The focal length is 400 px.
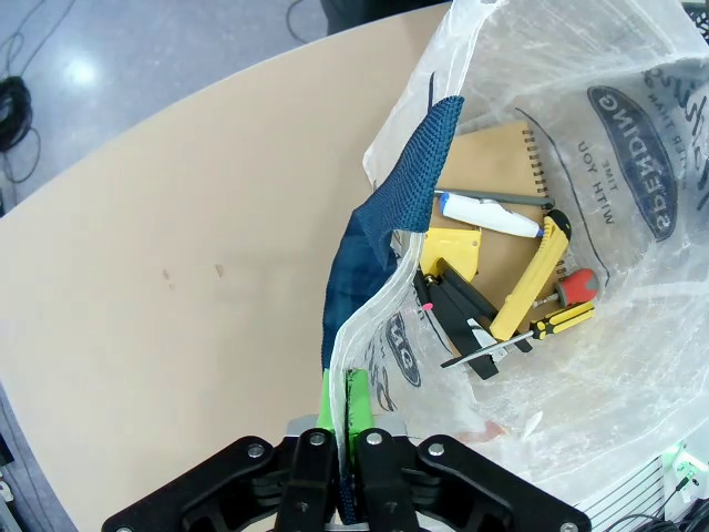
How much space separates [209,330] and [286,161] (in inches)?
7.42

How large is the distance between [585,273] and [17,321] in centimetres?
65.0

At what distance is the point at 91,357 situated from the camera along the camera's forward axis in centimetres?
38.3

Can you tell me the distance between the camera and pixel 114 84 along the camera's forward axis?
116.4cm

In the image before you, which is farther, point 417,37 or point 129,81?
point 129,81

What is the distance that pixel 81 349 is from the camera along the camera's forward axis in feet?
1.254

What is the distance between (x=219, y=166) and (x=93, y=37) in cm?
153.1

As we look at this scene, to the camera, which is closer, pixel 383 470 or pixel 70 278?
pixel 383 470

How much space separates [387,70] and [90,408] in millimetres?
512

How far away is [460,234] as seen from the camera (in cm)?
33.3

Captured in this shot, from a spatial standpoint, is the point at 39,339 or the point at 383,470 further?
the point at 39,339

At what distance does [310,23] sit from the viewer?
3.888 ft

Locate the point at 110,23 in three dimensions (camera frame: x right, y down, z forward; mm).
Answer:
(-1037, -1081, 1150)

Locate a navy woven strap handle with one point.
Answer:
(388, 211)

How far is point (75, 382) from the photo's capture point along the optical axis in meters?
0.383

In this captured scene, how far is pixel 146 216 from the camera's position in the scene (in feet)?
1.248

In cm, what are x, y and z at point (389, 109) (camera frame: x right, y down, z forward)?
(2.8, -18.2, 38.2)

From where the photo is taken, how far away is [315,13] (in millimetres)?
1184
